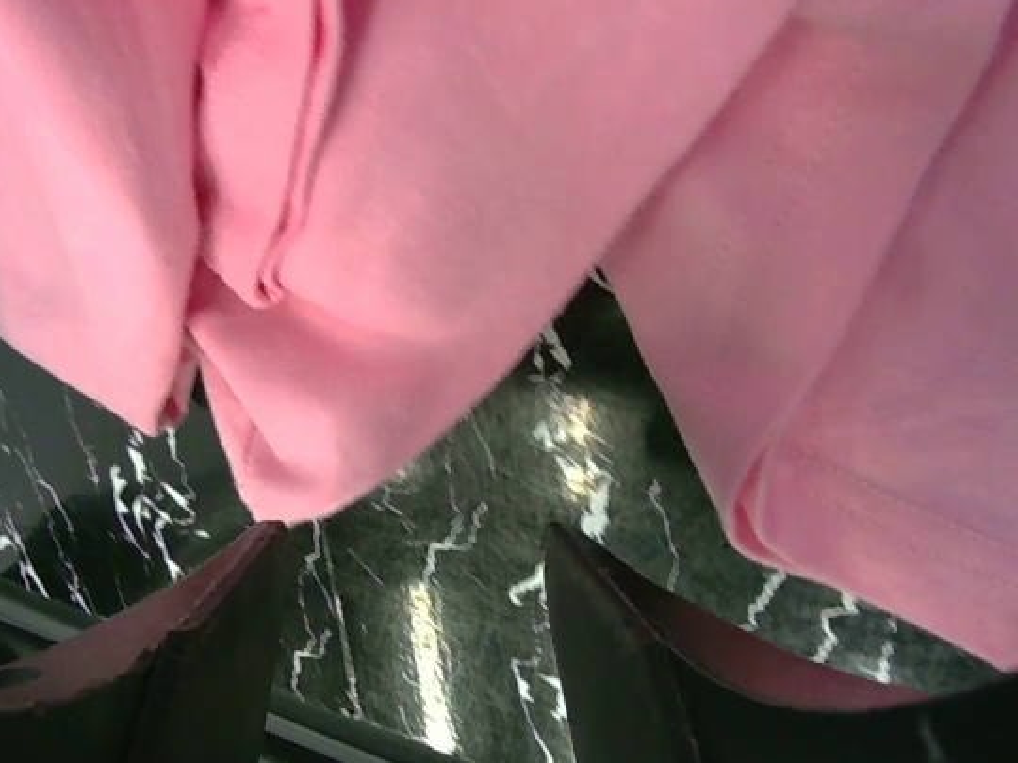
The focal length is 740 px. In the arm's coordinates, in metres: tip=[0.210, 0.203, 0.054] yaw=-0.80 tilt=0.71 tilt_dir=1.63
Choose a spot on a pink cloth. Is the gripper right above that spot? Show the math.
Pink cloth: at (328, 196)
Going straight down, the gripper lands at: (510, 462)
Gap right in the picture ≈ -0.028 m
Gap up in the picture ≈ 0.063 m
Picture right, in the arm's axes = (cos(yaw), sin(yaw)) = (cos(-0.80), sin(-0.80)) = (0.697, -0.717)
Picture up, in the arm's axes = (-sin(yaw), cos(yaw)) = (0.717, 0.697)
Move = gap right × picture right + gap up × picture up = -0.028 × (0.697, -0.717) + 0.063 × (0.717, 0.697) = (0.026, 0.064) m
Target = tip + move = (0.210, 0.203) + (0.026, 0.064) = (0.236, 0.267) m
Length of the move = √(0.026² + 0.064²) = 0.069 m
Lined up (within 0.02 m)? 0.069 ≥ 0.02, so no
